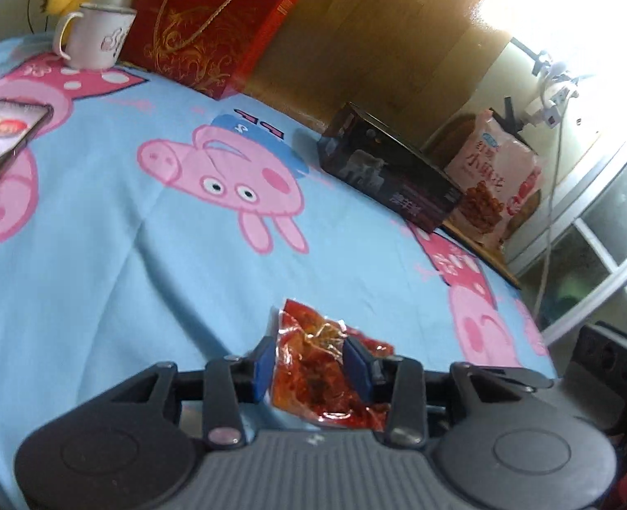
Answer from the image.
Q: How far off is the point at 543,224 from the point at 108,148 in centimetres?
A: 91.9 cm
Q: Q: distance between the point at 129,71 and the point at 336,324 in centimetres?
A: 40.8 cm
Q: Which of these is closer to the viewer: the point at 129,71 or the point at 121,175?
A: The point at 121,175
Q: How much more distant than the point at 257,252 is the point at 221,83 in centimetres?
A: 15.2 cm
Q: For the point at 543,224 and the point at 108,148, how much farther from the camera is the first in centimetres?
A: 47.5 cm
